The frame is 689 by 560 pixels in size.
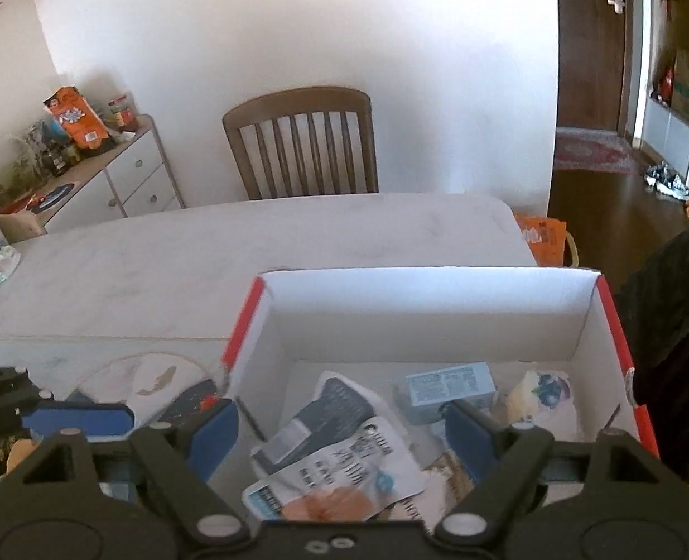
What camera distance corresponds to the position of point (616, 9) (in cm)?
186.6

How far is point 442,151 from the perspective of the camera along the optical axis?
1223 mm

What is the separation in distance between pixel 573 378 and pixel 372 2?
105.9 centimetres

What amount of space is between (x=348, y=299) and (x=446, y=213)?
0.29m

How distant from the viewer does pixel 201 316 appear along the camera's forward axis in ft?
1.57

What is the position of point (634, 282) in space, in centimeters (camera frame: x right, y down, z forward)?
(47.8, -0.5, 56.7)

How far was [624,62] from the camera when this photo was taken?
82.85 inches

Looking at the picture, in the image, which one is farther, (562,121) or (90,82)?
(562,121)

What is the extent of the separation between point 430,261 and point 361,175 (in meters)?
0.82

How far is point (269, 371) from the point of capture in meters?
0.34

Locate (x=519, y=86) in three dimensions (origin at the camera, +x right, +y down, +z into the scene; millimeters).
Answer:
(505, -571, 1045)

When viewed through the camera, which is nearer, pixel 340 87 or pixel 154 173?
pixel 340 87

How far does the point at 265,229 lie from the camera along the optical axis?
60.4 cm

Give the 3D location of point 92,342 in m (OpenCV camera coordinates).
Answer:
(-0.337, 0.078, 0.478)

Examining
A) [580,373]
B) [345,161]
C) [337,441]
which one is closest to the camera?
[337,441]

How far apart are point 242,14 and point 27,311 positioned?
0.96 metres

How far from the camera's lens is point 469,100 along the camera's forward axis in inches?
43.48

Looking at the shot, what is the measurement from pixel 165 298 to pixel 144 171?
0.90 m

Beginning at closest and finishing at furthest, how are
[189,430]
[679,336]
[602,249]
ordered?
[189,430], [679,336], [602,249]

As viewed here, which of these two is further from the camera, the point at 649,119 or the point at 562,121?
the point at 562,121

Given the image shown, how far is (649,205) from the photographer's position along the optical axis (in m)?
1.80

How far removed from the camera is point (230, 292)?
50.4 cm

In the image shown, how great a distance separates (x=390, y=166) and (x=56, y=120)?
1117 millimetres
